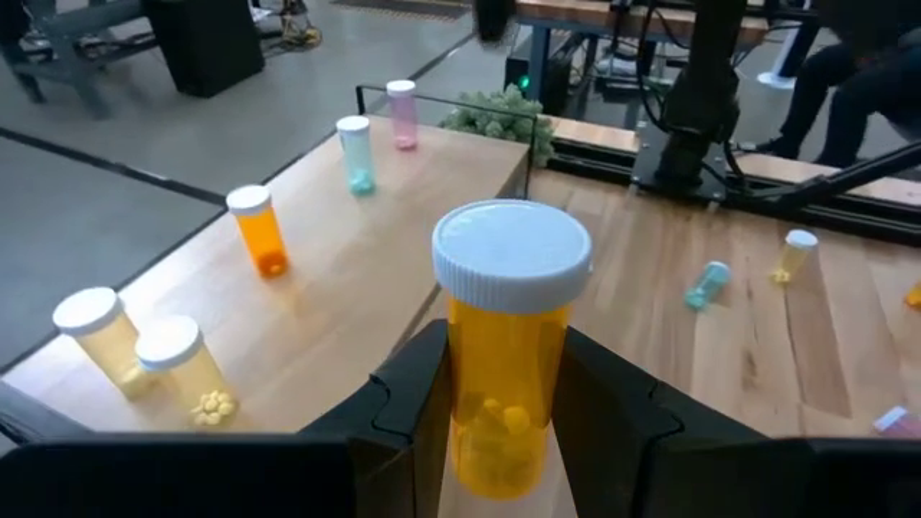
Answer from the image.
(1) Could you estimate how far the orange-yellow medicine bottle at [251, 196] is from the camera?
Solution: 291 mm
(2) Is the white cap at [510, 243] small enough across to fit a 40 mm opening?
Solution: Yes
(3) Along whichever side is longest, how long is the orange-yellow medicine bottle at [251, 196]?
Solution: 63 mm
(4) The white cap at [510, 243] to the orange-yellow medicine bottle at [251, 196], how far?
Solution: 253 mm
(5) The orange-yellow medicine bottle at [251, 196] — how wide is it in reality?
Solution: 23 mm
